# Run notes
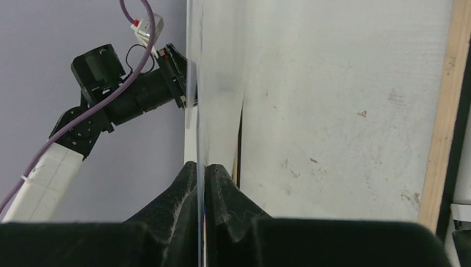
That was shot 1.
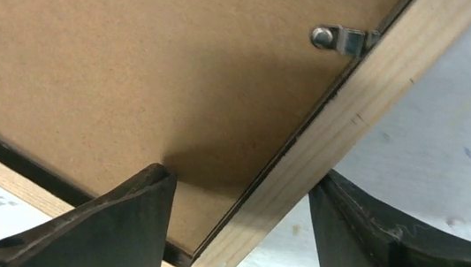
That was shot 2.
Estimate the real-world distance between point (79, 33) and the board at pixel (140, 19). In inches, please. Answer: 1.0 inches
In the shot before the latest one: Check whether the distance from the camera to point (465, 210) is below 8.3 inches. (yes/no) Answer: No
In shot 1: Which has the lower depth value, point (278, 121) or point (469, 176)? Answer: Point (469, 176)
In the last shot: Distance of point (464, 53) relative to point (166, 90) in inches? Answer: 3.9 inches
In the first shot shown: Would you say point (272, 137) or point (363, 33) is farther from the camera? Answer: Point (272, 137)
